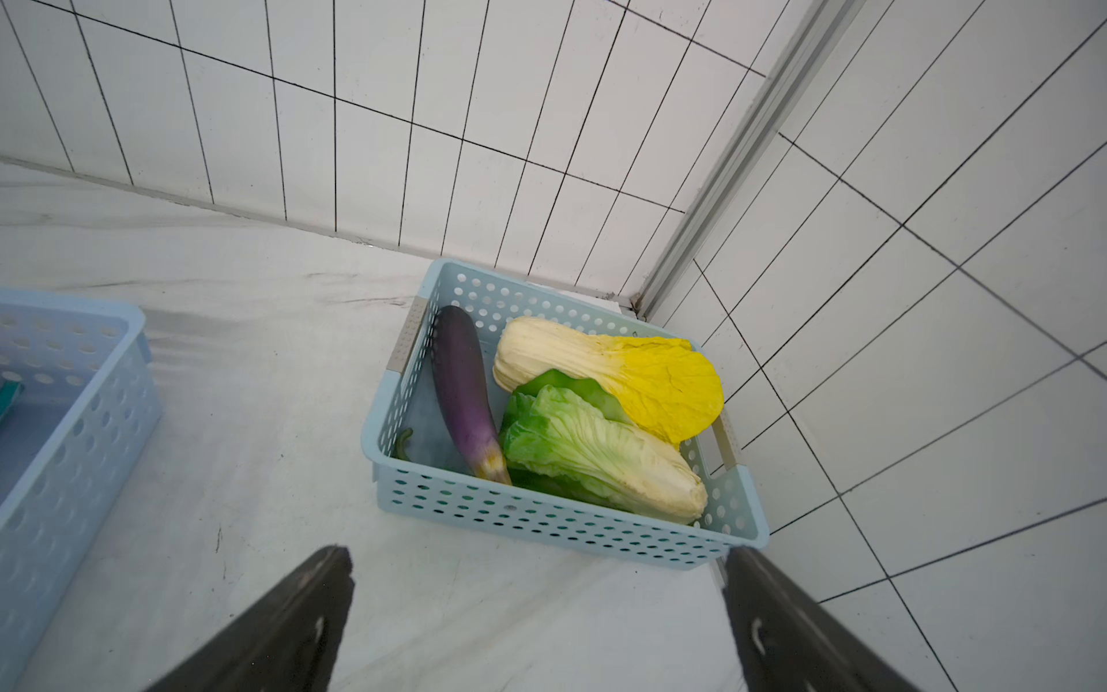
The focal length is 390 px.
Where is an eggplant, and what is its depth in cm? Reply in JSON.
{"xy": [455, 349], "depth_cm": 34.5}
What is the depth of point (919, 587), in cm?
27.7
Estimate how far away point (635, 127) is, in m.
0.45
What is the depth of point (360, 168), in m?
0.46
